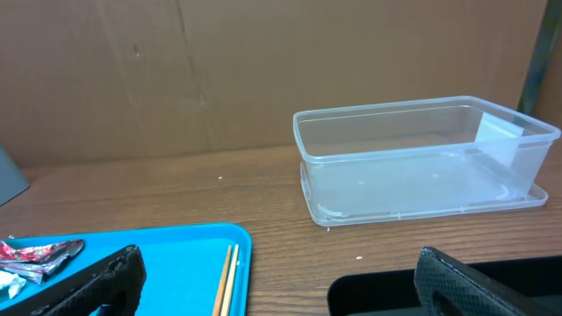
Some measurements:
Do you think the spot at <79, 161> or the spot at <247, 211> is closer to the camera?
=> The spot at <247, 211>
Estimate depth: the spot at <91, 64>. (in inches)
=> 21.6 in
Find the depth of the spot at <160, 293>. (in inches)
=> 12.0 in
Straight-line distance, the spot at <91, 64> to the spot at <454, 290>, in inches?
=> 26.1 in
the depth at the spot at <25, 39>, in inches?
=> 20.8 in
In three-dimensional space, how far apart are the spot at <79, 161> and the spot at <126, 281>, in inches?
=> 27.8 in
